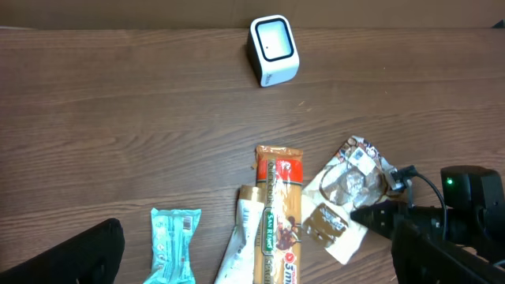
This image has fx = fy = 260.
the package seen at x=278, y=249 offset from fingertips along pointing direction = 25 cm
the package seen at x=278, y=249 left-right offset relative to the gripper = right: 4 cm
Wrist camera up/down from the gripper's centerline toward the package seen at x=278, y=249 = down
